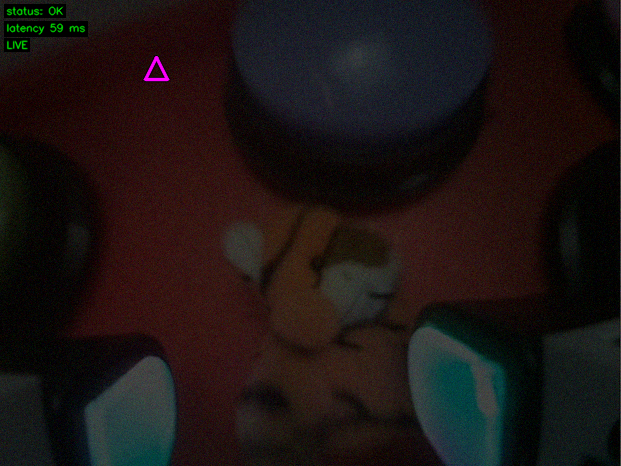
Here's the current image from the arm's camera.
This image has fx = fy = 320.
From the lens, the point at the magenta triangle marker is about 129 mm away.
